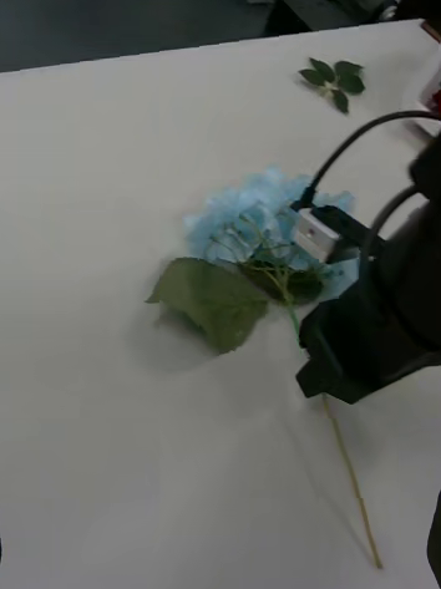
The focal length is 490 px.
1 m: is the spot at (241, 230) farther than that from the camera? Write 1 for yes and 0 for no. 0
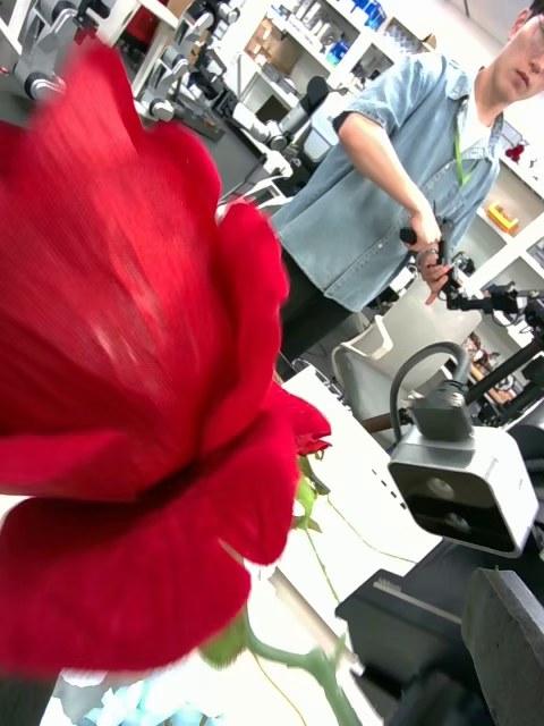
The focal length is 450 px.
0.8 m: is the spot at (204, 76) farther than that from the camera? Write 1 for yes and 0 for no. 1
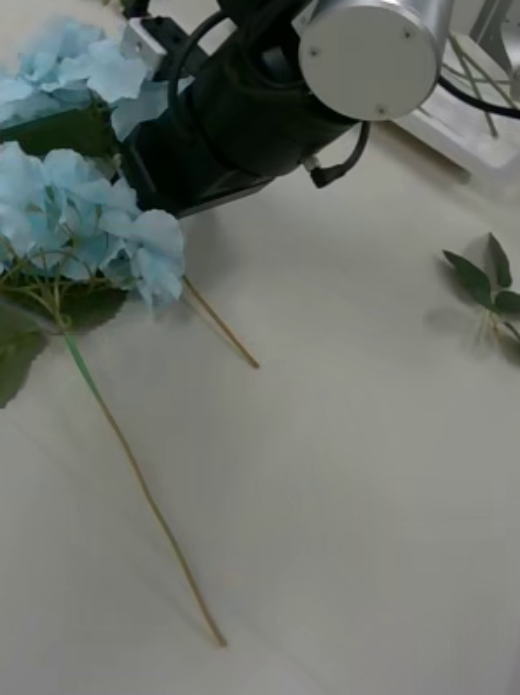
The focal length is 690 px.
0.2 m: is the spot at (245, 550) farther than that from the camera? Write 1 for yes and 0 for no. 1
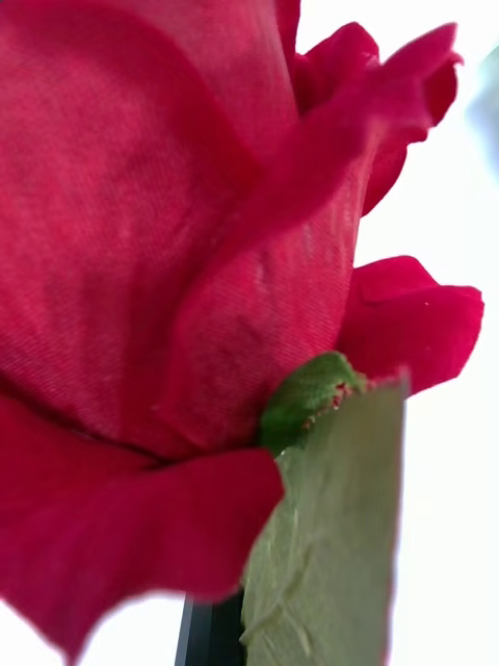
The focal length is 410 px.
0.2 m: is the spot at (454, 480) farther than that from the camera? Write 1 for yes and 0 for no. 0
